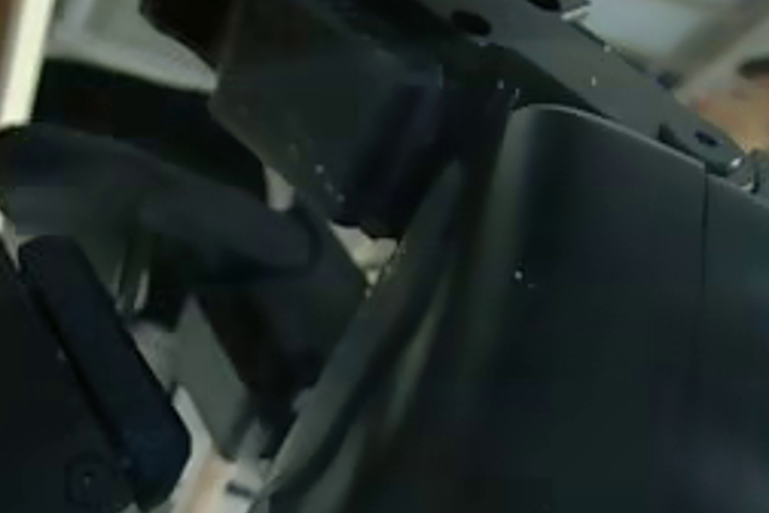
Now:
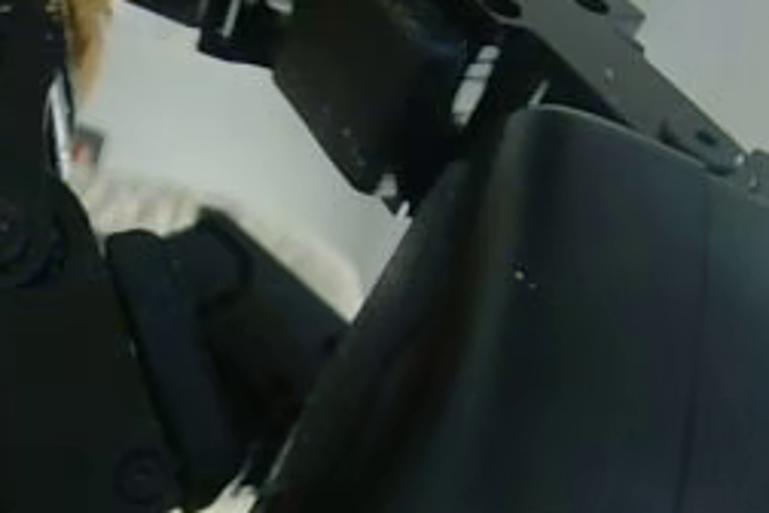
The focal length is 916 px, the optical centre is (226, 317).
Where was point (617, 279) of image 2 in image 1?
on the gripper
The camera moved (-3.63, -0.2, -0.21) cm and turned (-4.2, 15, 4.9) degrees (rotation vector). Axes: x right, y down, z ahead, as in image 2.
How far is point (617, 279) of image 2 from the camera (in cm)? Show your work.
Same point in image 1: it moves with the camera, so can't triangulate
Depth ≈ 6.8 cm
